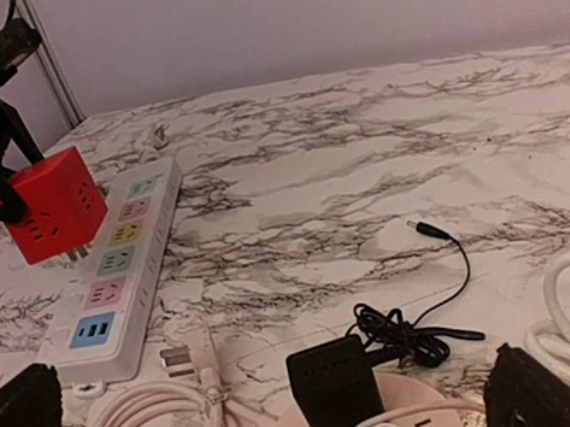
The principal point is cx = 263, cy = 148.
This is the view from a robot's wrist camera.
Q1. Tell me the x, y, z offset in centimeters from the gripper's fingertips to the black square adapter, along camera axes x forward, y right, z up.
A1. [9.5, 2.7, -4.3]

